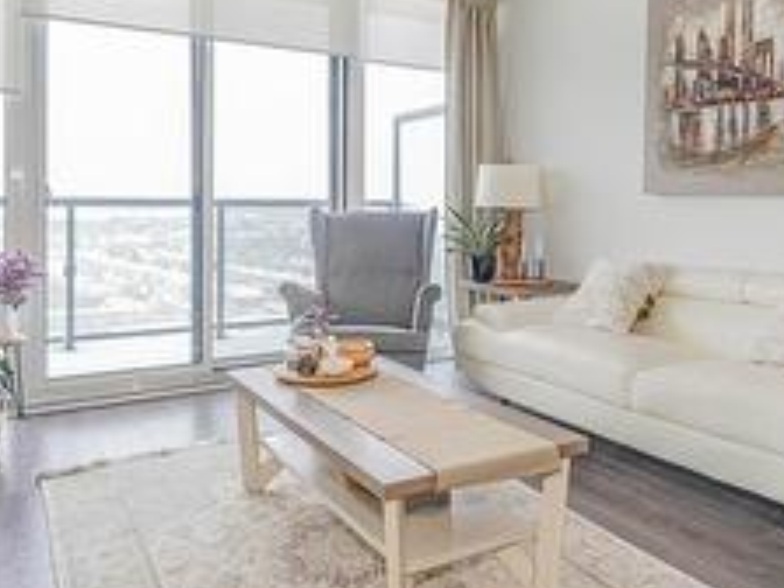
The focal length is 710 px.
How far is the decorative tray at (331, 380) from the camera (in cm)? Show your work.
Edge pixels: (275, 378), (378, 374)
True span ≈ 34.1 cm
Span in the image = sqrt((378 - 275)^2 + (378 - 374)^2) = 103 px
Distance from the camera = focal length * true span / span in the image = 710 * 34.1 / 103 = 235.1 cm
